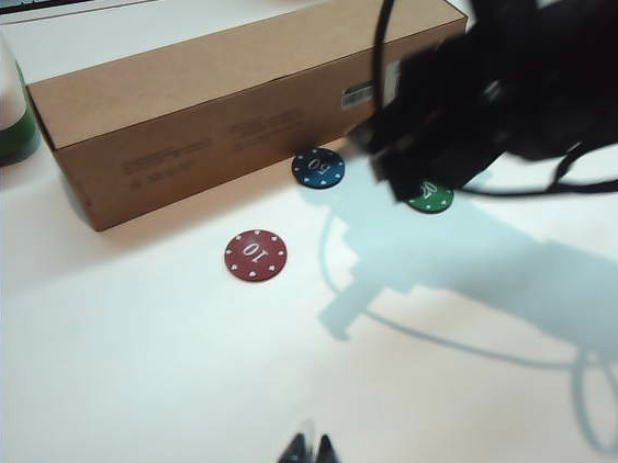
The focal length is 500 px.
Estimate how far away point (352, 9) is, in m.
0.36
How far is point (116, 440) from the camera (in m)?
0.24
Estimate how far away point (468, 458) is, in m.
0.25
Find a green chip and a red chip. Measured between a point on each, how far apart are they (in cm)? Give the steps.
Green chip: at (431, 196), depth ≈ 35.0 cm
Red chip: at (256, 255), depth ≈ 31.0 cm
Gap in the image plane ≈ 12.2 cm
Depth gap = 35.0 - 31.0 = 4.0 cm
Straight-line distance = √(gap in the image plane² + depth gap²) = √(12.2² + 4.0²) = 12.8 cm
